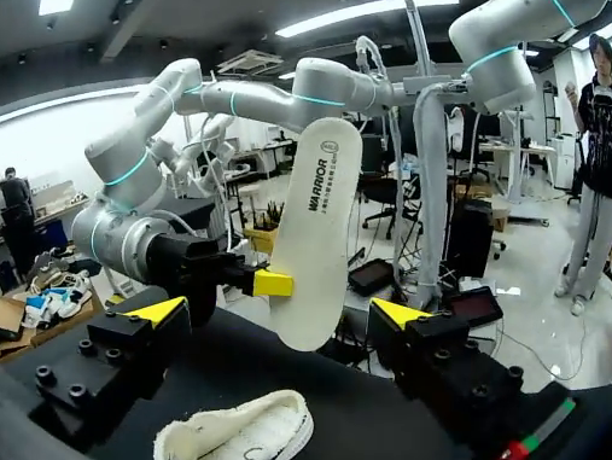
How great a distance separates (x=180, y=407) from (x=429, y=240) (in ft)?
3.118

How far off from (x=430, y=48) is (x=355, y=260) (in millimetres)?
4708

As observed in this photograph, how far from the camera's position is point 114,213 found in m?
0.310

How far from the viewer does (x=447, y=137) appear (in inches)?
31.16

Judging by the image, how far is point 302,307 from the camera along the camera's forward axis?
0.257 m

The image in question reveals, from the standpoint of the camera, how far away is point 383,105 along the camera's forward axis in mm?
736

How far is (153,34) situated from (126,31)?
1.135 metres

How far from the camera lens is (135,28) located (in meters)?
1.984

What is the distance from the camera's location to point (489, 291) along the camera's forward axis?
0.934m

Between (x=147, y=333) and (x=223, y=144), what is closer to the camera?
(x=147, y=333)

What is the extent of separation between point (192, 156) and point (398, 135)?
109.2 cm

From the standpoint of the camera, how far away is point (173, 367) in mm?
350

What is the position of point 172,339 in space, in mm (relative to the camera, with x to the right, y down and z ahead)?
(-53, 46, 86)

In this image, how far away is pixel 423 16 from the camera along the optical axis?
2.784 metres

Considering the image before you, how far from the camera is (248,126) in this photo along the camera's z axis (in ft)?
18.881

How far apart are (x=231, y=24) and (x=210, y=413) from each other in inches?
202.72

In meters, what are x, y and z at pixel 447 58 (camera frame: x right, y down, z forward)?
(2.955, -3.306, 3.663)

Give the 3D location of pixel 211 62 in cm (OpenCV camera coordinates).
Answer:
(-196.3, -361.8, 435.9)

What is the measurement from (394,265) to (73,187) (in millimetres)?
4546

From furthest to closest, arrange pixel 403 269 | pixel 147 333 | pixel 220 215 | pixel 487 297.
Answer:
pixel 220 215 > pixel 403 269 > pixel 487 297 > pixel 147 333

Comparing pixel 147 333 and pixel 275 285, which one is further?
pixel 275 285

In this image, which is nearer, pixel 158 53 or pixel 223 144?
pixel 223 144

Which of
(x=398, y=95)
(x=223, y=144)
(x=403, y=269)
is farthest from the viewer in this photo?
(x=223, y=144)
